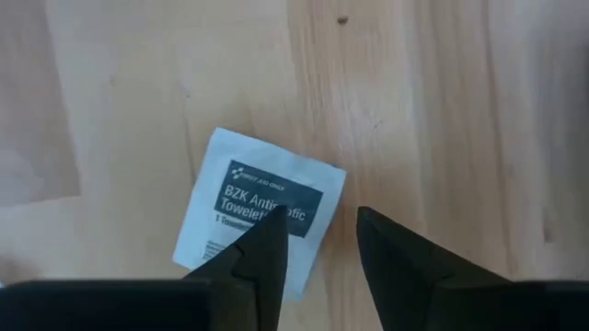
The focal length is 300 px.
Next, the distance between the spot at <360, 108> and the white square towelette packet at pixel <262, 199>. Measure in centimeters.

5.1 cm

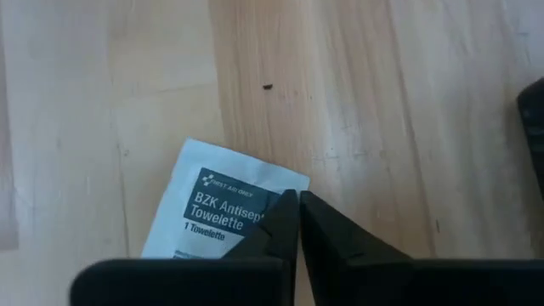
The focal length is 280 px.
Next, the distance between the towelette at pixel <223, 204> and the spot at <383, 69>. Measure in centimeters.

8.5 cm

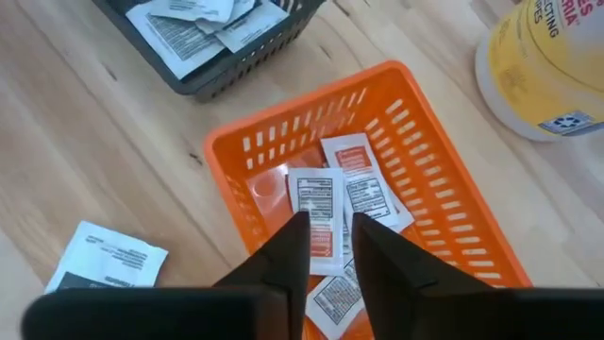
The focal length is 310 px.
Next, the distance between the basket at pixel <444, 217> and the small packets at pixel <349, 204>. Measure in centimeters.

5.5 cm

